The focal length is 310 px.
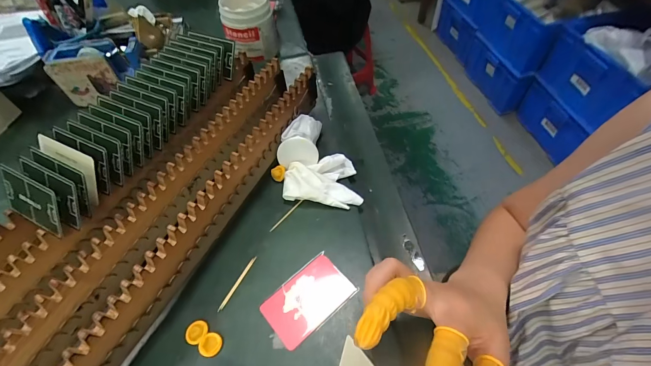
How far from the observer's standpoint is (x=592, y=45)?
3.673 feet

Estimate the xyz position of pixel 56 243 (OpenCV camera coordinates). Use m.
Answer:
(-0.258, 0.058, 0.296)

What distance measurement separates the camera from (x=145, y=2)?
2.677ft

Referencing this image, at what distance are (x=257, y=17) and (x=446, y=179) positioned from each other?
3.457 ft

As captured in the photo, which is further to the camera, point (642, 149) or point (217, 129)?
point (217, 129)

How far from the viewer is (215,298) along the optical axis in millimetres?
318

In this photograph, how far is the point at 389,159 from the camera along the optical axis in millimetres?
1368

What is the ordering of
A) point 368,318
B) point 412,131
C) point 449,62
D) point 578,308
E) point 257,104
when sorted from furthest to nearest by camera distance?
point 449,62 → point 412,131 → point 257,104 → point 578,308 → point 368,318

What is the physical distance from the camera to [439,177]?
4.367 ft

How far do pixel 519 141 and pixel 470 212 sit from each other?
43.7cm

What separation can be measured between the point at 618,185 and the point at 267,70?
382 millimetres

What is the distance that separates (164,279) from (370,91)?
1487 millimetres

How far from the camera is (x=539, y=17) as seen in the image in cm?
145.1

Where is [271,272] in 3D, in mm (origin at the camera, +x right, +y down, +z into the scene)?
(-58, 97, 334)

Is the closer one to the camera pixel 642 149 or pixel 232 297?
pixel 642 149

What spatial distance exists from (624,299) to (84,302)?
1.429ft

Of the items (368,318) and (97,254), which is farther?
(97,254)

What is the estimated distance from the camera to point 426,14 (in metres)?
2.056

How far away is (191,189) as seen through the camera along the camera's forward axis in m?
0.358

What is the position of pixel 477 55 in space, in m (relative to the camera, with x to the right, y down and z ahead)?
(0.772, -0.650, 1.569)

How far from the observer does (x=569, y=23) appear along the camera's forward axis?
119.7cm

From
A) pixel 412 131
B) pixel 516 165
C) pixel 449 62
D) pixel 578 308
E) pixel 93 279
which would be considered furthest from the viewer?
pixel 449 62

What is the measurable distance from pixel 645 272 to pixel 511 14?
1.680 meters
